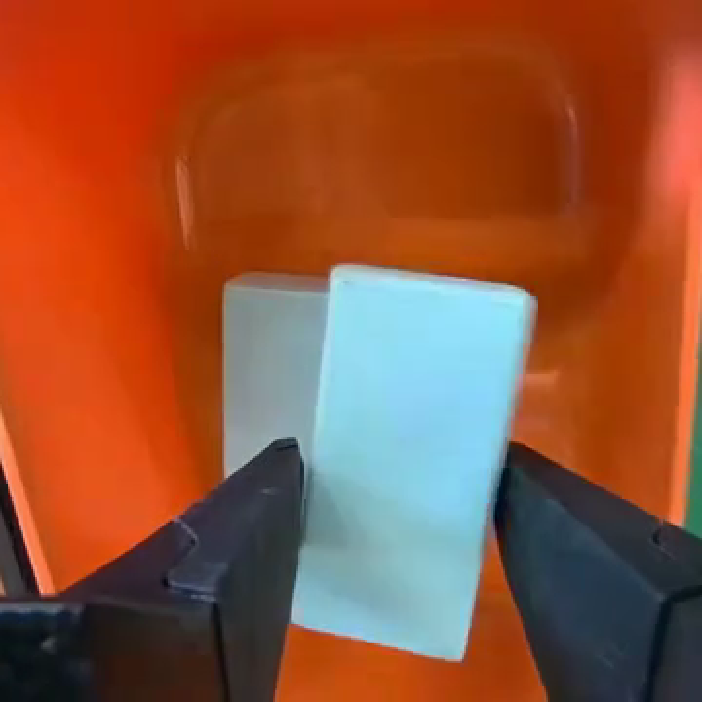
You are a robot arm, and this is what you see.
Would nudging the camera leftward bring the orange bin at (4, 233) closer to the middle of the view?
[1] no
[2] yes
[2]
Is a small leftward camera yaw a good way to centre the orange bin at (4, 233)?
[1] no
[2] yes
[2]
